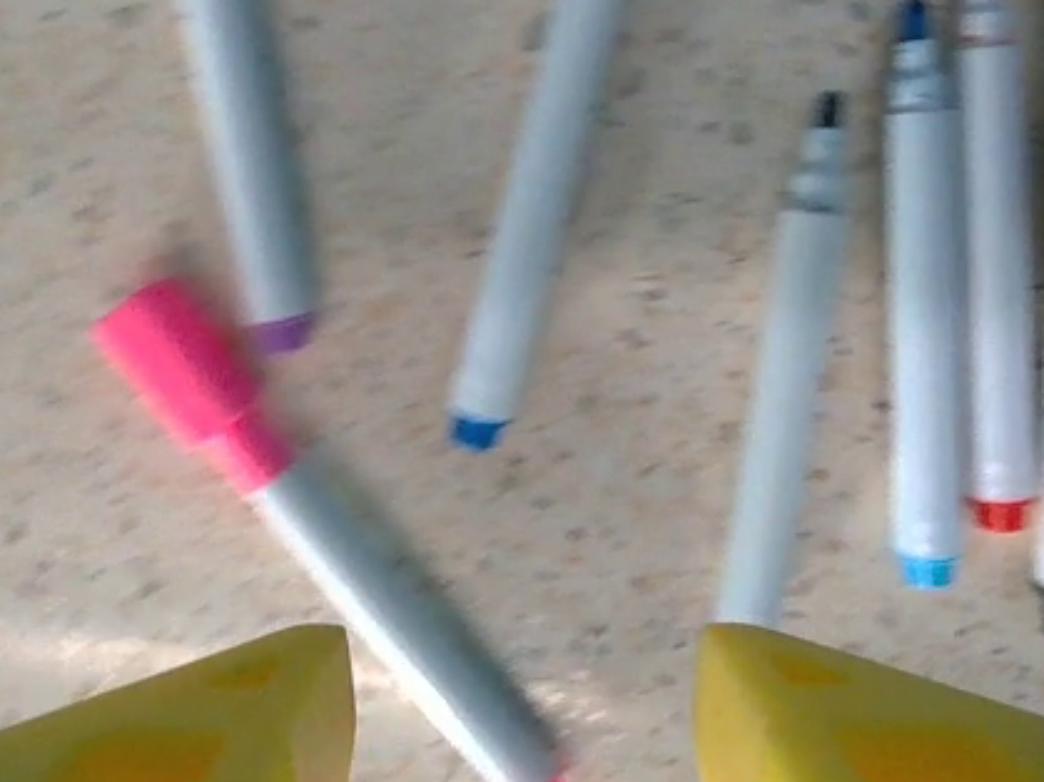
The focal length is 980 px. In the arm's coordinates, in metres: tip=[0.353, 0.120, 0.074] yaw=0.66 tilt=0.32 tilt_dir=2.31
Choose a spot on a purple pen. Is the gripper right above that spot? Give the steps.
Purple pen: at (237, 128)
Where the gripper would land: (533, 471)
Offset right in the picture ≈ -0.044 m
Offset up in the picture ≈ 0.056 m
Picture right, in the arm's axes = (cos(yaw), sin(yaw)) = (cos(0.66), sin(0.66)) = (0.790, 0.613)
Picture up, in the arm's axes = (-sin(yaw), cos(yaw)) = (-0.613, 0.790)
Move = offset right × picture right + offset up × picture up = -0.044 × (0.790, 0.613) + 0.056 × (-0.613, 0.790) = (-0.069, 0.017) m
Target = tip + move = (0.353, 0.120) + (-0.069, 0.017) = (0.284, 0.137) m
Length of the move = √((-0.069)² + 0.017²) = 0.071 m
Lined up (within 0.02 m)? 0.071 ≥ 0.02, so no
